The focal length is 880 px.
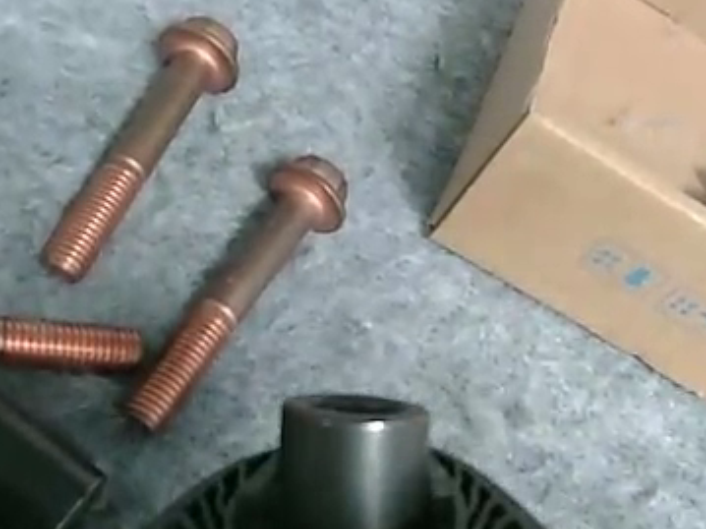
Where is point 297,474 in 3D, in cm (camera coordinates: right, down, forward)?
(-0.7, 2.6, 10.8)

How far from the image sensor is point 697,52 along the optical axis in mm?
310

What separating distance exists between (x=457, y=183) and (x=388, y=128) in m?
0.030

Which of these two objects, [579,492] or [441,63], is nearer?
[579,492]

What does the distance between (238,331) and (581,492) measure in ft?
0.288

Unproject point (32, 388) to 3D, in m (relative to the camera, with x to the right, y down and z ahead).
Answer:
(-0.061, 0.024, 0.172)

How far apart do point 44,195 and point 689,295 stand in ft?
0.483

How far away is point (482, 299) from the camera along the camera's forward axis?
8.76 inches

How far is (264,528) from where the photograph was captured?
11.0 centimetres

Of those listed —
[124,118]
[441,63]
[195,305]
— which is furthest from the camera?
[441,63]

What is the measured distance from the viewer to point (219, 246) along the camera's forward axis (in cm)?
20.3

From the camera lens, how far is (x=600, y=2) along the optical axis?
0.303 m

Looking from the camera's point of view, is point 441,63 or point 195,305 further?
point 441,63

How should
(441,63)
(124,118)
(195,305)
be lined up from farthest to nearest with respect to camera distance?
(441,63), (124,118), (195,305)

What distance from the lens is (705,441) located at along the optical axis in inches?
8.89

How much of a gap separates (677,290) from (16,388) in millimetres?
146

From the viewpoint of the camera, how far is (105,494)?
6.56 inches

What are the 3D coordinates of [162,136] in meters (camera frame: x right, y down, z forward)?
(-0.043, -0.029, 0.204)

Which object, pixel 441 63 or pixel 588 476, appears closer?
pixel 588 476

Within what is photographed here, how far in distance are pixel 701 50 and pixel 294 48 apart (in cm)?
15.6

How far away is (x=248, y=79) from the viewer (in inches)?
9.08

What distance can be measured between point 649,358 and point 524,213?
58 millimetres

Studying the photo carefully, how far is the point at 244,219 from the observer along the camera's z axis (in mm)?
210
